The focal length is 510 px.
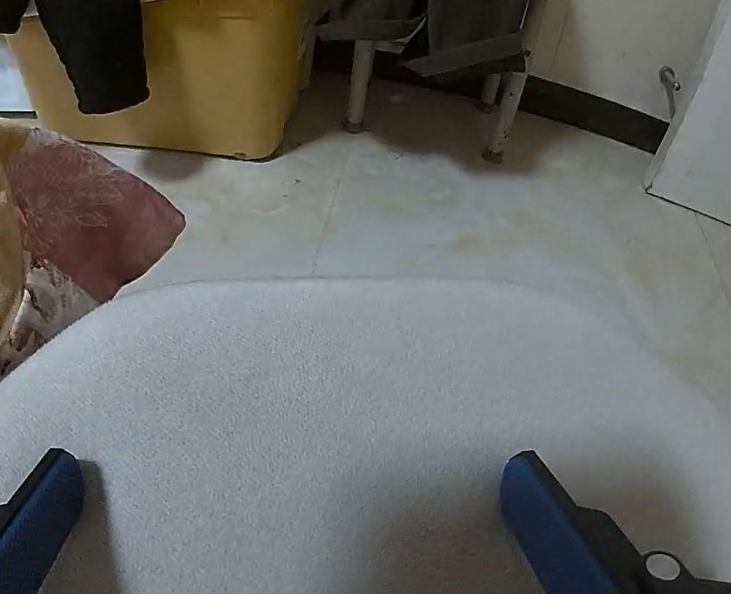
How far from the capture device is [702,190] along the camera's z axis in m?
0.978

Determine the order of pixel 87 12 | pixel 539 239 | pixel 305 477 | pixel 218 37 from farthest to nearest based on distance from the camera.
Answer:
1. pixel 539 239
2. pixel 218 37
3. pixel 87 12
4. pixel 305 477

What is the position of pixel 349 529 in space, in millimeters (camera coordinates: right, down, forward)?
(-3, 53, 107)

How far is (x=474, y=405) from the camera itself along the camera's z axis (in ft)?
0.441

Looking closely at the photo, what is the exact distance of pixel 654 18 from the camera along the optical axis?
0.888m

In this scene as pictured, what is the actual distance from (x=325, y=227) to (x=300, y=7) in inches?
14.14

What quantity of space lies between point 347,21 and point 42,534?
2.740 ft

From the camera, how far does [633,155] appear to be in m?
1.129

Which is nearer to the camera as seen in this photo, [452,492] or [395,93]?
[452,492]

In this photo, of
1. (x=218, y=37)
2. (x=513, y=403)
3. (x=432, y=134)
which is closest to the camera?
(x=513, y=403)

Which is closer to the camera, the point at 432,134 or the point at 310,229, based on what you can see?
the point at 310,229

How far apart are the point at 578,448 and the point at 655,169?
1.106 metres

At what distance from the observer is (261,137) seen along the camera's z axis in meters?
0.839

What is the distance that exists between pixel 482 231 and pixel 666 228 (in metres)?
0.475

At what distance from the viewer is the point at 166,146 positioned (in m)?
0.866

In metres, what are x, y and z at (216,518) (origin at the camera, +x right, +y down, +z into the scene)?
(-0.033, 0.050, 0.104)

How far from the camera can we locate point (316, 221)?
0.818 m

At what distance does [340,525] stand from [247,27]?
74.8 centimetres

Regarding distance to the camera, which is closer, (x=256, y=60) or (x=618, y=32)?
(x=256, y=60)

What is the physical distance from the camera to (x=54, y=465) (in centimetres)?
9.1

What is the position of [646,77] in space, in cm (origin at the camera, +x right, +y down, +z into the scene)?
(67.9, -51.2, 99.4)

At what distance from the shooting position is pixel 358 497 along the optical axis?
0.370 feet

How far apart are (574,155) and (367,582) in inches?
45.31
